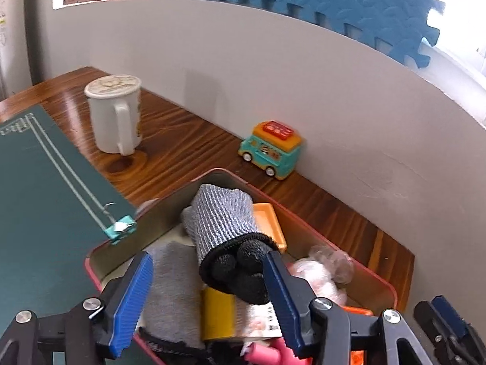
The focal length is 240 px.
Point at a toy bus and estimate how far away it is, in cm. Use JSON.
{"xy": [271, 149], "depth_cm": 33.5}
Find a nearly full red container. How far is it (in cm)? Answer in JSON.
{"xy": [388, 285], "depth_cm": 17.3}
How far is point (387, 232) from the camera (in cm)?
29.7
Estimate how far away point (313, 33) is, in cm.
24.4
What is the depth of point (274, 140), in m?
0.33
